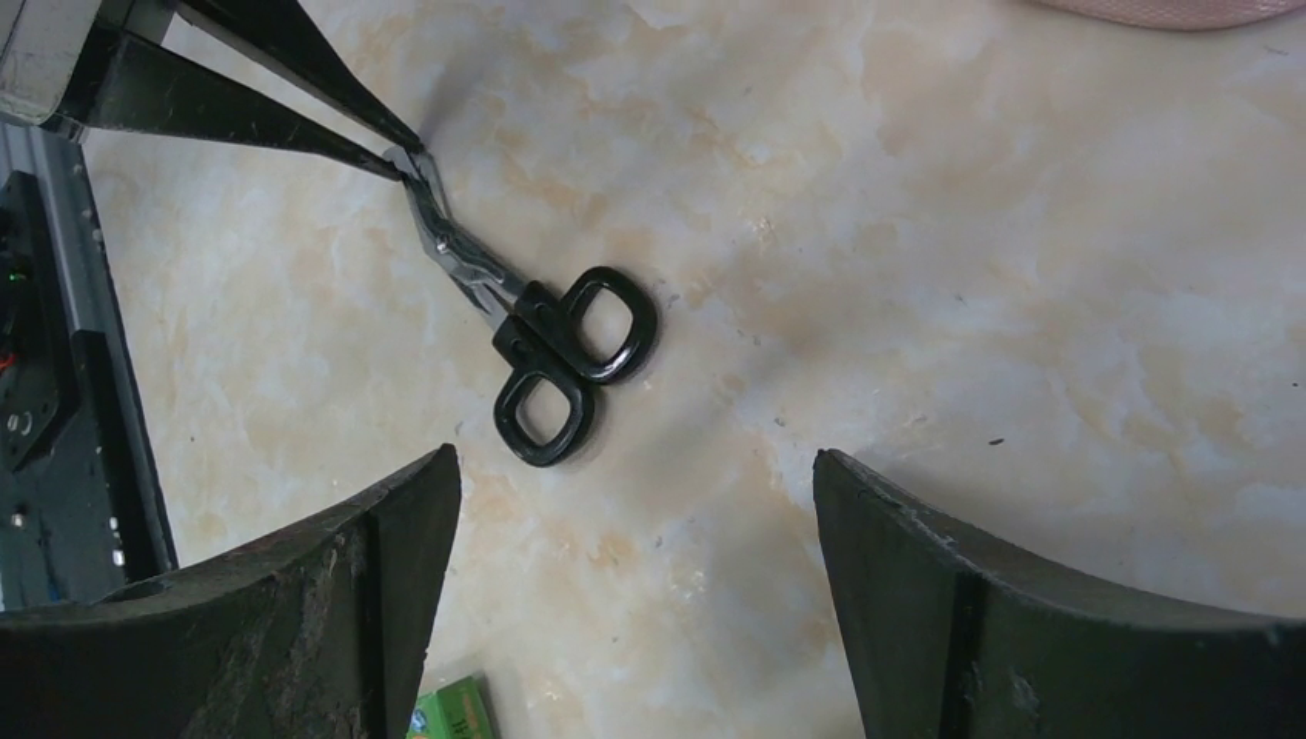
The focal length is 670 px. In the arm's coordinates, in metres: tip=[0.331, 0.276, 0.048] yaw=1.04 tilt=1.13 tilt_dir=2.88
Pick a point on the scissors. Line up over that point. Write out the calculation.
Scissors: at (532, 319)
Going straight down, the gripper lands at: (698, 472)
Offset right in the picture ≈ -0.052 m
Offset up in the picture ≈ 0.047 m
Picture right, in the arm's axes = (cos(yaw), sin(yaw)) = (cos(1.04), sin(1.04)) = (0.506, 0.862)
Picture up, in the arm's axes = (-sin(yaw), cos(yaw)) = (-0.862, 0.506)
Move = offset right × picture right + offset up × picture up = -0.052 × (0.506, 0.862) + 0.047 × (-0.862, 0.506) = (-0.067, -0.021) m
New position = tip + move = (0.331, 0.276) + (-0.067, -0.021) = (0.264, 0.255) m
Distance to move = √((-0.067)² + (-0.021)²) = 0.070 m
Lined up already (within 0.02 m)? 0.070 ≥ 0.02, so no
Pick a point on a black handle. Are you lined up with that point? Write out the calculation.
Black handle: at (536, 365)
Going straight down, the gripper lands at: (698, 472)
Offset right in the picture ≈ -0.051 m
Offset up in the picture ≈ 0.032 m
Picture right, in the arm's axes = (cos(yaw), sin(yaw)) = (cos(1.04), sin(1.04)) = (0.506, 0.862)
Picture up, in the arm's axes = (-sin(yaw), cos(yaw)) = (-0.862, 0.506)
Move = offset right × picture right + offset up × picture up = -0.051 × (0.506, 0.862) + 0.032 × (-0.862, 0.506) = (-0.053, -0.028) m
New position = tip + move = (0.331, 0.276) + (-0.053, -0.028) = (0.278, 0.248) m
Distance to move = √((-0.053)² + (-0.028)²) = 0.060 m
Lined up (within 0.02 m)? 0.060 ≥ 0.02, so no
